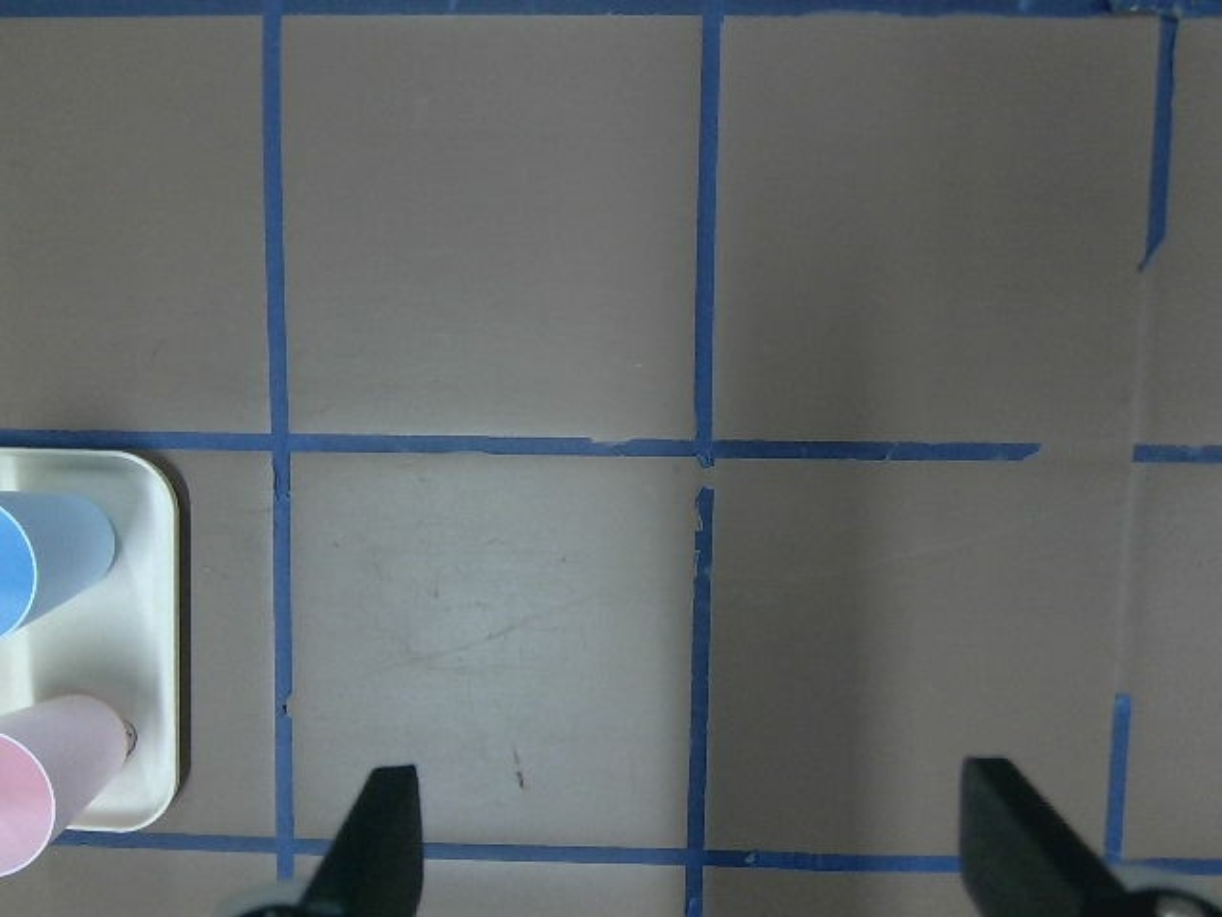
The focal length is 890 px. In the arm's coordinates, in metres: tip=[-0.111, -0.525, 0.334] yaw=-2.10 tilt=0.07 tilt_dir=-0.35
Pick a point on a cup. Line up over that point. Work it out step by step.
Cup: pixel (58, 539)
Going straight down, the gripper lands at: (652, 539)
Offset right in the image ≈ -0.302 m
Offset up in the image ≈ 0.015 m
Image right, in the arm's axes = (cos(yaw), sin(yaw)) = (cos(-2.10), sin(-2.10)) = (-0.505, -0.863)
Image up, in the arm's axes = (-sin(yaw), cos(yaw)) = (0.863, -0.505)
Move = offset right × image right + offset up × image up = -0.302 × (-0.505, -0.863) + 0.015 × (0.863, -0.505) = (0.165, 0.253) m
New position = tip + move = (-0.111, -0.525) + (0.165, 0.253) = (0.054, -0.272) m
Length of the move = √(0.165² + 0.253²) = 0.302 m
Lined up to begin with (within 0.02 m)? 0.302 ≥ 0.02, so no
